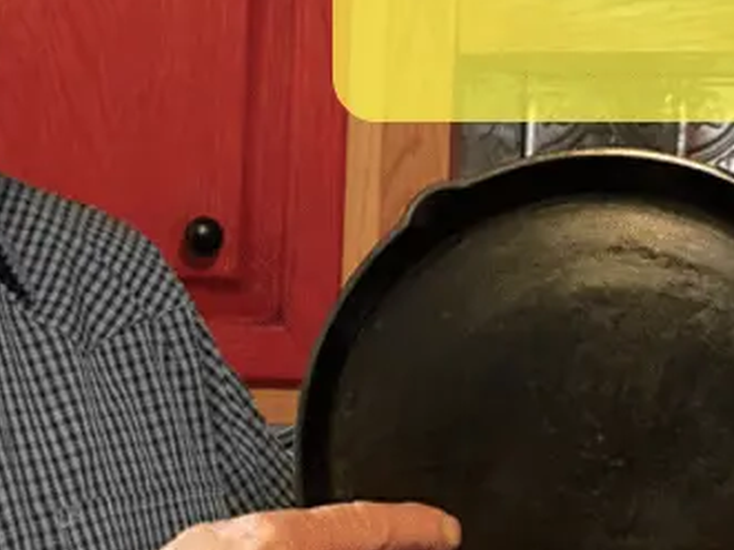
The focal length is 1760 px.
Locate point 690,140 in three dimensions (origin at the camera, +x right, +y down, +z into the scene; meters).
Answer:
(0.32, -0.13, 1.73)

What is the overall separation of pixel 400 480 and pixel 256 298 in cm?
65

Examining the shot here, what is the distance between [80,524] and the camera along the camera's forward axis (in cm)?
107

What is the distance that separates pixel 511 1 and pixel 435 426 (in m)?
0.65

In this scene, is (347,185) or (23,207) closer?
(23,207)

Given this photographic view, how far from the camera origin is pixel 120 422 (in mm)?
1123

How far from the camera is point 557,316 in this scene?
3.41 feet

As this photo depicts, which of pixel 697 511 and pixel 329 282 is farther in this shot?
pixel 329 282

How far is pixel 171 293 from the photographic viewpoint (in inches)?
48.2

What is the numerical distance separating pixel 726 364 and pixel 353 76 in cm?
73

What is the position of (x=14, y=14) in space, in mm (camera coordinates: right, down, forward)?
(-327, -241, 1607)

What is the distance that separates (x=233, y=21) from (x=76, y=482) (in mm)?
672

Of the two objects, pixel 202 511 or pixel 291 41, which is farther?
pixel 291 41

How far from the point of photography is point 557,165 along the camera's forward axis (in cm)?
105

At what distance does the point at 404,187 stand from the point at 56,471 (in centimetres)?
70

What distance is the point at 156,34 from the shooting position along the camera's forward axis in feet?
5.33

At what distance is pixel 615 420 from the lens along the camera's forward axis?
1023mm

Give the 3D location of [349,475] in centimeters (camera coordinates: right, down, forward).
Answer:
(-1, 12, 104)

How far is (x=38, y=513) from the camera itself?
1047 millimetres

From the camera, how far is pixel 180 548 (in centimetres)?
88

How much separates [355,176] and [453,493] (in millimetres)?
698
